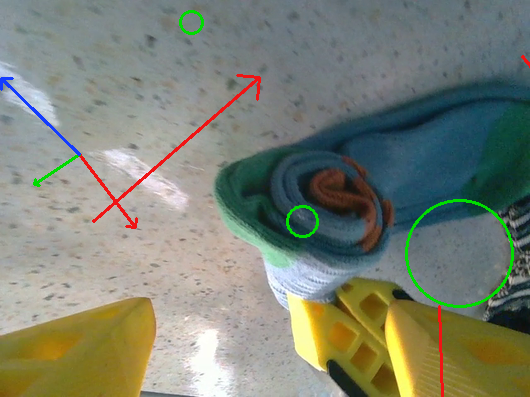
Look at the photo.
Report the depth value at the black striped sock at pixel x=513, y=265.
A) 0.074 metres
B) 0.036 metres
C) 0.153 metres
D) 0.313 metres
D

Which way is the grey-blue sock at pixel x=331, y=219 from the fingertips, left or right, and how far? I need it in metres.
right 0.020 metres

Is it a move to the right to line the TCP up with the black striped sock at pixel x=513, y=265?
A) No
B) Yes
B

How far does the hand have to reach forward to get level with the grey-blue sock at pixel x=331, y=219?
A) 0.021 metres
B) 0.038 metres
A

